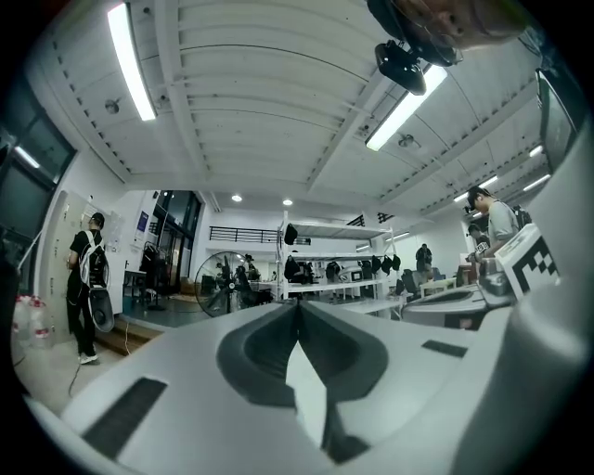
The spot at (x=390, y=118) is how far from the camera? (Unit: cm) Approximately 99.1 cm.
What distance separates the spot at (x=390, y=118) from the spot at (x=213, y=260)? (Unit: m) Approximately 2.358 m.
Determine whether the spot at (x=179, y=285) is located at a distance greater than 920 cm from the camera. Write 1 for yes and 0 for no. 0
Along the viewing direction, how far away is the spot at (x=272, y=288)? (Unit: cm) Approximately 277.5 cm.
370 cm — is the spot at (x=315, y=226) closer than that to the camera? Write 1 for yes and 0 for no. 1
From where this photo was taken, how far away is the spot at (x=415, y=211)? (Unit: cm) Approximately 345.7 cm.
